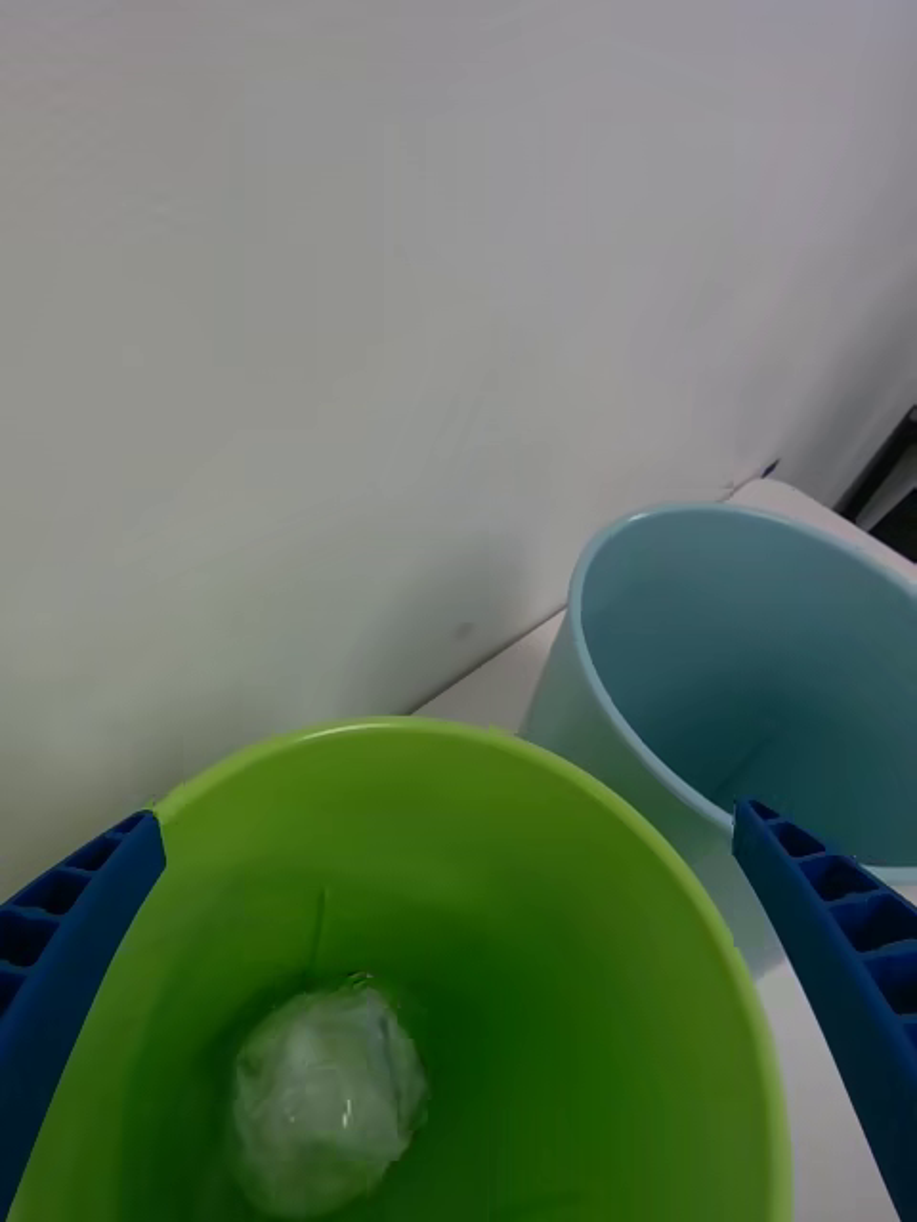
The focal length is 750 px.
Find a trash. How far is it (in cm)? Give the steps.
Pixel: (327, 1100)
Edges: (234, 1129), (423, 1070)
Apparent size = sqrt((423 - 234)**2 + (1129 - 1070)**2) = 198 px
Real size ~ 7.6 cm
Depth = focal length * real size / apparent size = 750 * 7.6 / 198 = 28.8 cm
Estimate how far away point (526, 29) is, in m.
0.235
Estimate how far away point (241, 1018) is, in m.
0.293
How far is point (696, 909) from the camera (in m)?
0.193
